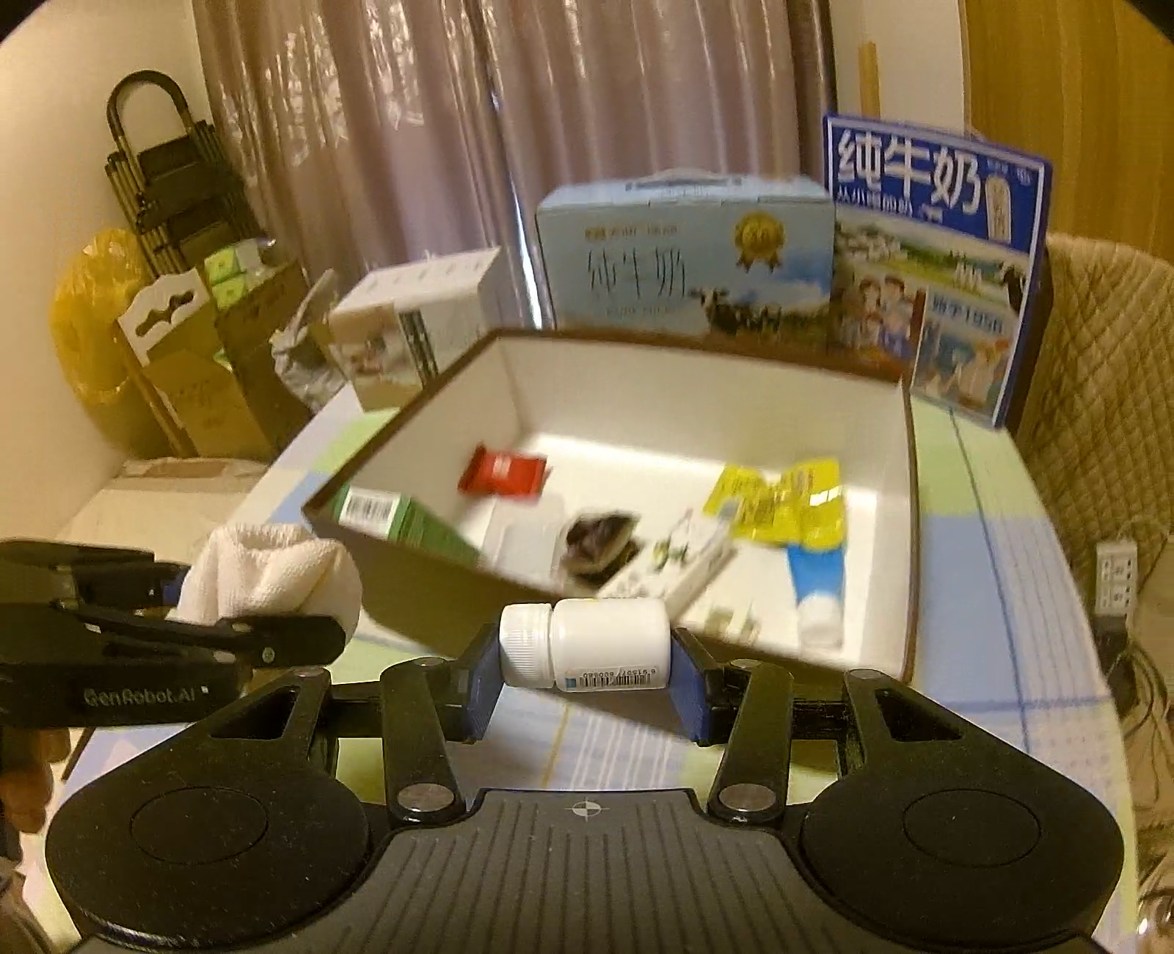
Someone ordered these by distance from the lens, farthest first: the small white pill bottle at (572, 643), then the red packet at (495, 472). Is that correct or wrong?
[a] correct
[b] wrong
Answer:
b
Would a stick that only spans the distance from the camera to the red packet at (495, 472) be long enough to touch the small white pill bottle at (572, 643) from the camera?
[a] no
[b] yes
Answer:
b
